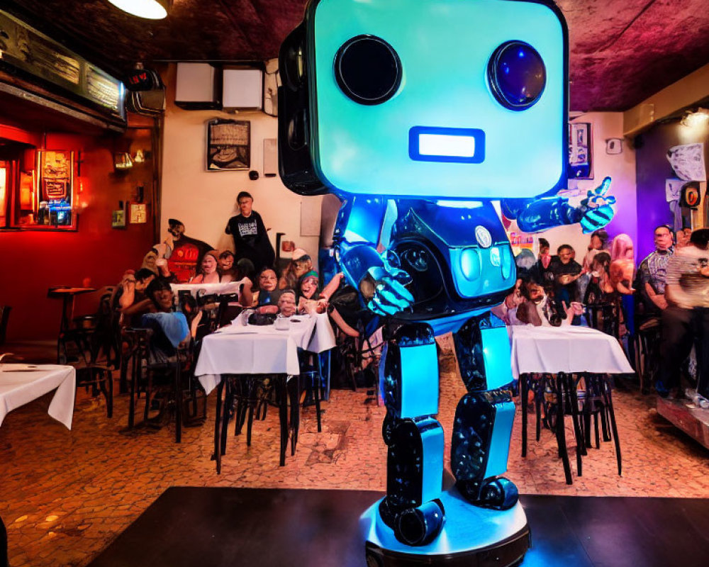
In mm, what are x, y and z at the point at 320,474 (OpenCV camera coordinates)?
(-213, 1181, 2727)

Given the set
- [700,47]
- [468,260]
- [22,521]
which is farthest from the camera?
[700,47]

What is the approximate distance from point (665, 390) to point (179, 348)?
4.33 metres

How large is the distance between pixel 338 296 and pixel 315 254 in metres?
1.09

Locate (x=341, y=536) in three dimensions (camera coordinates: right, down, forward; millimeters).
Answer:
(-50, 964, 1683)

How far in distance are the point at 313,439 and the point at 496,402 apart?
214 centimetres

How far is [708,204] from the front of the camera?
4.81 metres

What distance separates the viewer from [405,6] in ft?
3.84

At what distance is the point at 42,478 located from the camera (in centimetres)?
269

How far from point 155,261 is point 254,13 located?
3.07 meters

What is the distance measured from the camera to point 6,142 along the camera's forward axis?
5938mm

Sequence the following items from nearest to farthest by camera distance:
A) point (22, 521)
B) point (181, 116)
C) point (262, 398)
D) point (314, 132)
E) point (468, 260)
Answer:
point (314, 132)
point (468, 260)
point (22, 521)
point (262, 398)
point (181, 116)

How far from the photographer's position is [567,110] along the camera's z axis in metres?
1.27

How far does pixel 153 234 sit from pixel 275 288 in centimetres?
231

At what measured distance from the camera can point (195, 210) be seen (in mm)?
5637

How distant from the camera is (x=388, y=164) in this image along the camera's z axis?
3.79ft

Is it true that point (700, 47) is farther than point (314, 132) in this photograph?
Yes

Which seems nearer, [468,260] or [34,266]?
[468,260]

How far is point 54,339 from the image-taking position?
6.16 metres

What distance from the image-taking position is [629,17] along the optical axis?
415 centimetres

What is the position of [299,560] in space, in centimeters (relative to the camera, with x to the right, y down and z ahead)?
(-19, 97, 155)

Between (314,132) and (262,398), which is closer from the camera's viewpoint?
(314,132)

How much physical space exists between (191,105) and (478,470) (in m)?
5.43
